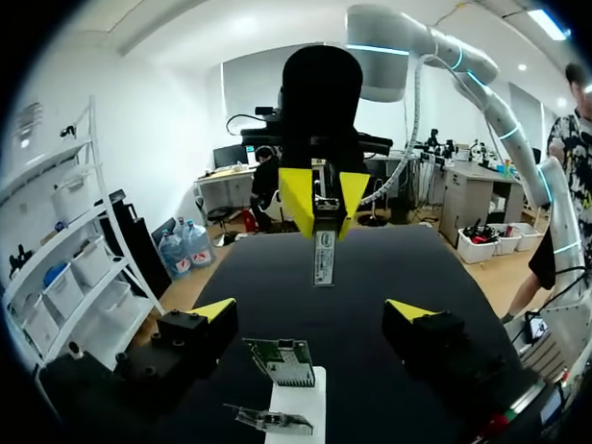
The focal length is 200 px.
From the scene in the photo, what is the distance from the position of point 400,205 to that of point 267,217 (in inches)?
58.30

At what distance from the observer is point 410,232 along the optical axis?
1.898 ft

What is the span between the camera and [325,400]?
20.3cm

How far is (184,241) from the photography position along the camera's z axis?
5.829 ft

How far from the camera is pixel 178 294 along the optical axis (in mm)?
1542

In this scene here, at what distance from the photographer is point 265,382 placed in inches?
9.54

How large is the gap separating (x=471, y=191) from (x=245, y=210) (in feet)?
8.16

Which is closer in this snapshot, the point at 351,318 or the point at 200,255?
the point at 351,318

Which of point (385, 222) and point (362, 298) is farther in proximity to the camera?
point (385, 222)

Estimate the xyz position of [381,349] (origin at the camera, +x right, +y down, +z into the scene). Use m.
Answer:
(0.139, 0.213, 0.267)

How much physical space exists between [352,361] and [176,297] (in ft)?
5.82

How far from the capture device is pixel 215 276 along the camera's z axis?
20.55 inches

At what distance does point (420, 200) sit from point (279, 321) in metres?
2.85

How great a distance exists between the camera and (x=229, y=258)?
1.983ft

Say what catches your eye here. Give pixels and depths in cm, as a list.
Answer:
- optical module [324, 257]: 12.0 cm

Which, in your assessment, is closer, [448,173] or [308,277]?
[308,277]

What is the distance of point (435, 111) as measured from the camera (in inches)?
82.85

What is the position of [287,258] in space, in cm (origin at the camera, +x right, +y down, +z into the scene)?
(-2.3, 10.1, 56.4)
